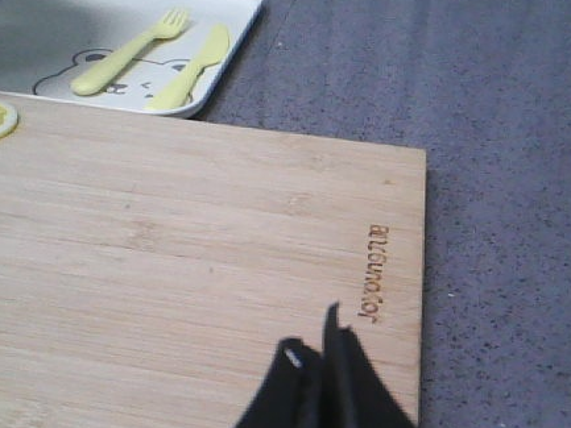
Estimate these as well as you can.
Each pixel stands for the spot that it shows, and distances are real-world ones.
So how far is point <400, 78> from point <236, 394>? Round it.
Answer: Approx. 0.34 meters.
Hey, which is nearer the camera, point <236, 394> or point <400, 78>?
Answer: Point <236, 394>.
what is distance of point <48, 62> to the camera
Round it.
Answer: Approx. 0.51 meters.
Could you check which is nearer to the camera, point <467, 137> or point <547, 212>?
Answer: Point <547, 212>.
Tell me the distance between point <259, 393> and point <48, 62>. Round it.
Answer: Approx. 0.48 meters.
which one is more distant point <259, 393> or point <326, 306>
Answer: Point <326, 306>.
